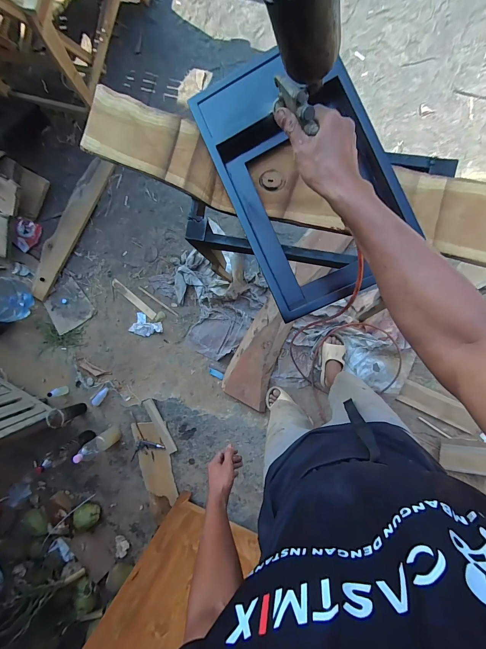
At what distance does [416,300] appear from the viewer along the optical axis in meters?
0.333

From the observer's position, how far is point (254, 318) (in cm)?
137.2

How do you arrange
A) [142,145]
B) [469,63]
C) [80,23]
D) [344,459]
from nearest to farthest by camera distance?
[344,459] < [142,145] < [469,63] < [80,23]

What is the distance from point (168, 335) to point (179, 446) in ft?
1.790

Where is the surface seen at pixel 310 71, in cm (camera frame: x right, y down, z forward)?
(8.6, -32.2, 35.8)

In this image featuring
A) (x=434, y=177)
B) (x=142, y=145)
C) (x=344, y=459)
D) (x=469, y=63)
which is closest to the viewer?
(x=344, y=459)

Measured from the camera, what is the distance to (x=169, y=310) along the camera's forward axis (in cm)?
147.0

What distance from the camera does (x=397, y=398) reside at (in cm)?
129.1

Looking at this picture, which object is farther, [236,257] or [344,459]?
[236,257]

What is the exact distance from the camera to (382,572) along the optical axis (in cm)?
21.4

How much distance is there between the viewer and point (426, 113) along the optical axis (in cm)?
123.2

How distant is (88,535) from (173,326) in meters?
1.103

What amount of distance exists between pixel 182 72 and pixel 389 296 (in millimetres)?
1686

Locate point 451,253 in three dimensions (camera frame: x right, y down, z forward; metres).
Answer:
(0.408, -0.138, 0.550)

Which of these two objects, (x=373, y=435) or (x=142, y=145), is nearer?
(x=373, y=435)

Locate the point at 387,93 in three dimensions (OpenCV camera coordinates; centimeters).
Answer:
(64.4, -103.1, 125.7)

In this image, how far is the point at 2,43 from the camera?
1.329m

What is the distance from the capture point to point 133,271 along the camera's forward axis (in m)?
1.489

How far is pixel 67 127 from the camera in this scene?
4.920ft

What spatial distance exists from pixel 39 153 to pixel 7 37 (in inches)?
21.57

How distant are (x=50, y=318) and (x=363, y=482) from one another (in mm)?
1646

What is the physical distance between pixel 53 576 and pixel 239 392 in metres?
1.226

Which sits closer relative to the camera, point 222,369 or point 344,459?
point 344,459
